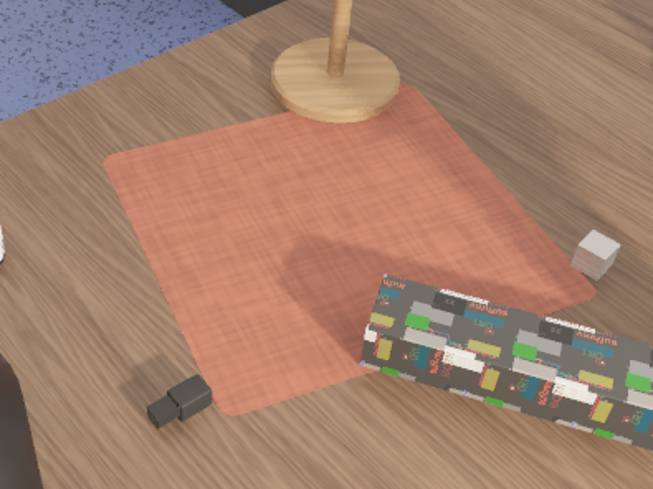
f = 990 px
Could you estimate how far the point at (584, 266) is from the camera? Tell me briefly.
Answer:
Somewhere near 69.9 cm.
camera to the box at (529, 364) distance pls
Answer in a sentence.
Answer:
The camera is 59.4 cm from the box at (529, 364).
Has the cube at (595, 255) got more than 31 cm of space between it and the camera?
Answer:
yes
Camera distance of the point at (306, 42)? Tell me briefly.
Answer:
85.1 cm or so.
